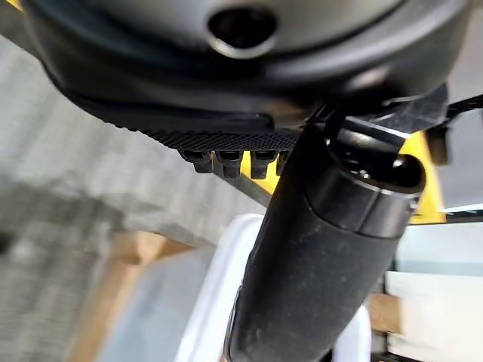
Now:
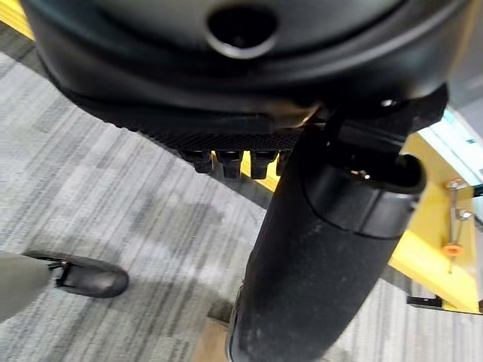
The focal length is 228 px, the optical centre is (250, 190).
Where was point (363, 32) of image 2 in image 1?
on the gripper
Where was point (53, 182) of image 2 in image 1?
out of view
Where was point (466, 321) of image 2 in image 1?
hidden
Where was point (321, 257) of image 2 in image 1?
on the gripper
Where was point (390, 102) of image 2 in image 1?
on the gripper
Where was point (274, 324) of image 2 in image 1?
on the gripper
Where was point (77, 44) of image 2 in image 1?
on the gripper
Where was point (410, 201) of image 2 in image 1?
on the gripper
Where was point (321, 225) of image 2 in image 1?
on the gripper
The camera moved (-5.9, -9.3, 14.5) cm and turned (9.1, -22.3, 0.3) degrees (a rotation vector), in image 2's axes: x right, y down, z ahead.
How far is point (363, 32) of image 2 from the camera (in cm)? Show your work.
Same point in image 1: it moves with the camera, so can't triangulate
Depth ≈ 4.4 cm
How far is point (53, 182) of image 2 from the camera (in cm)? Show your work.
Same point in image 1: out of view, so can't triangulate
Depth ≈ 47.9 cm
